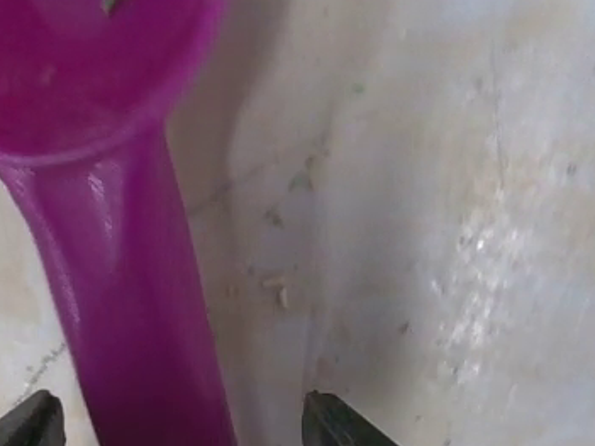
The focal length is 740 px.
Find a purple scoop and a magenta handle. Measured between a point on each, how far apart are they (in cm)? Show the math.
Purple scoop: at (44, 72), depth ~ 11.8 cm
Magenta handle: at (99, 206), depth ~ 11.4 cm
Difference across the image ~ 2.4 cm
Depth difference = 11.8 - 11.4 = 0.4 cm
Distance = sqrt(difference across the image**2 + depth difference**2) = sqrt(2.4**2 + 0.4**2) = 2.4 cm
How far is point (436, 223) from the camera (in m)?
0.142
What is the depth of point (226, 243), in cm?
14.9
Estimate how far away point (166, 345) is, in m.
0.124
